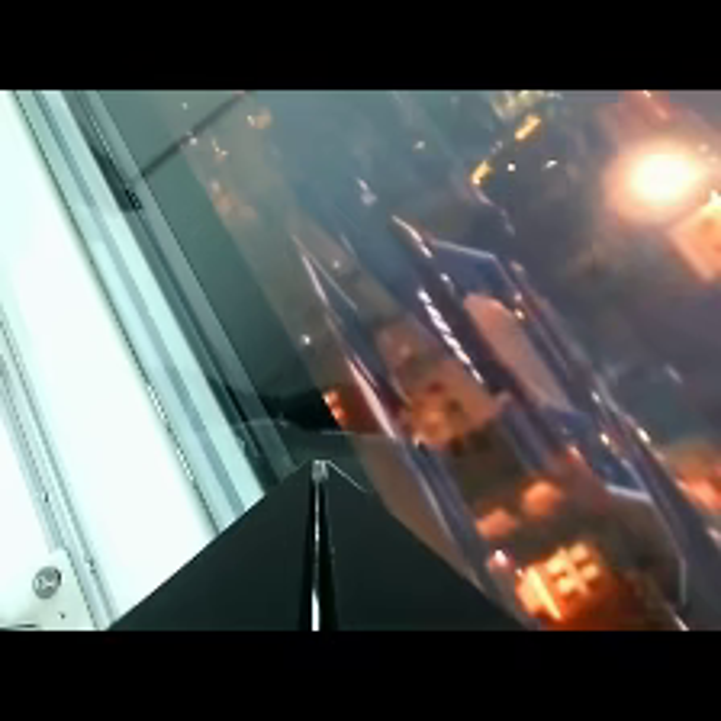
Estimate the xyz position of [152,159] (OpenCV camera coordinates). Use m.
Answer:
(-0.126, -0.189, 0.580)

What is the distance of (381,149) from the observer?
0.499 meters

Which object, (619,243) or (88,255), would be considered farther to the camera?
(88,255)

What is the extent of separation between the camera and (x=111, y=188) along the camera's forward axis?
58.9 cm

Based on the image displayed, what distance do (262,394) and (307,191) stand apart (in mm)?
148

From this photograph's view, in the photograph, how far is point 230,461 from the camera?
18.95 inches

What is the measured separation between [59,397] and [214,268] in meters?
0.153

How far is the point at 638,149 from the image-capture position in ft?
1.390

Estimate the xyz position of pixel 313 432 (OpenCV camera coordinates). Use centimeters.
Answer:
(0.0, 2.1, 46.5)

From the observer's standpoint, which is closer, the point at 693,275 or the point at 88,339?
the point at 693,275

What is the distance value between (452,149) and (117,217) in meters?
0.264

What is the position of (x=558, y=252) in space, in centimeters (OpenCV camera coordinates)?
(14.4, -8.7, 43.3)

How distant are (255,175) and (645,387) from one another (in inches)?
11.97

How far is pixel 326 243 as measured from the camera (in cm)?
49.8

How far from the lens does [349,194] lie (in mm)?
501

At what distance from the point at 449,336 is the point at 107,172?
0.322 m

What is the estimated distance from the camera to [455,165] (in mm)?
474

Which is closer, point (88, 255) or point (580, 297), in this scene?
point (580, 297)

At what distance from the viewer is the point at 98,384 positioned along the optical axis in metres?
0.542

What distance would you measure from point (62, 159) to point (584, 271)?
17.09 inches

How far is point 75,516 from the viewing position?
0.515 meters
